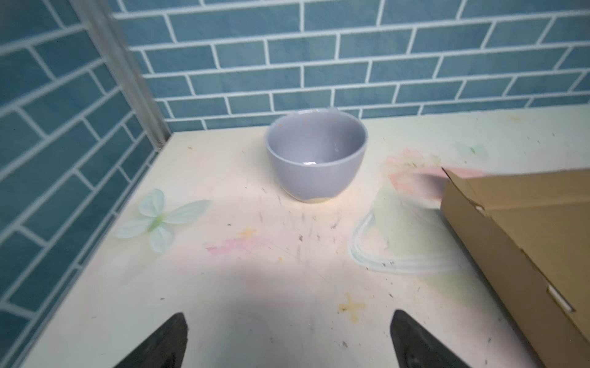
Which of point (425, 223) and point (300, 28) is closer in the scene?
point (425, 223)

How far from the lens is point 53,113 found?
0.284m

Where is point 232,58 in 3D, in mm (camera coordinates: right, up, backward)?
(-103, 237, -378)

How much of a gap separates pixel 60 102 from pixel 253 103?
0.291 metres

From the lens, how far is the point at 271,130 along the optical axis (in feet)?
0.869

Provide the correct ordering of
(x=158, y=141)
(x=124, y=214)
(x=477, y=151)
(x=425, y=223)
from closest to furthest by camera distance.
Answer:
1. (x=425, y=223)
2. (x=124, y=214)
3. (x=477, y=151)
4. (x=158, y=141)

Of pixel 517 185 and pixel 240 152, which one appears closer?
pixel 517 185

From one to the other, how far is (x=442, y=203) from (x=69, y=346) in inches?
15.80

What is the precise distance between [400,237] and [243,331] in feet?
0.631

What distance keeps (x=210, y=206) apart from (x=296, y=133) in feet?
0.512

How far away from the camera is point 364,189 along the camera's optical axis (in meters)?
0.295

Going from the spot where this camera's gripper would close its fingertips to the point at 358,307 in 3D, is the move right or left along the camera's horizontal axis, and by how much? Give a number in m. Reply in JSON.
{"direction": "right", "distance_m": 0.067}

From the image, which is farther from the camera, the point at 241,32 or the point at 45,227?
the point at 241,32

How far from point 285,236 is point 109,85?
37.9cm

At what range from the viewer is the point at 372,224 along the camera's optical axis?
255mm

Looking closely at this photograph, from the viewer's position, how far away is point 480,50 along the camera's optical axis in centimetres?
36.6

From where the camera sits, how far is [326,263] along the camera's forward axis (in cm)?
22.7

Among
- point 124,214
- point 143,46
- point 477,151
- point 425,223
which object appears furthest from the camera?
point 143,46

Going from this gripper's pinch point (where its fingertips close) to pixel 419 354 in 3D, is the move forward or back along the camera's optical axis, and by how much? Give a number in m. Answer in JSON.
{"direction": "back", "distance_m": 0.024}

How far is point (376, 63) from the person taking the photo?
0.385 metres

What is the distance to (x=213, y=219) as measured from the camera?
278 millimetres

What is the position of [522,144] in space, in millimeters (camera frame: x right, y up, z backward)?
(379, 80, -335)

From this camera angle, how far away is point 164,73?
0.394 metres

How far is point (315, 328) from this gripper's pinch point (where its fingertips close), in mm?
109

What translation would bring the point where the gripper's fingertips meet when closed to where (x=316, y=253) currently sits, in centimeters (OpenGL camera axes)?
(3.2, -1.0, -14.0)

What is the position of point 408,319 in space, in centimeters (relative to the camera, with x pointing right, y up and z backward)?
(4.8, -4.6, -8.3)

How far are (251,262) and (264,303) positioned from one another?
0.045 m
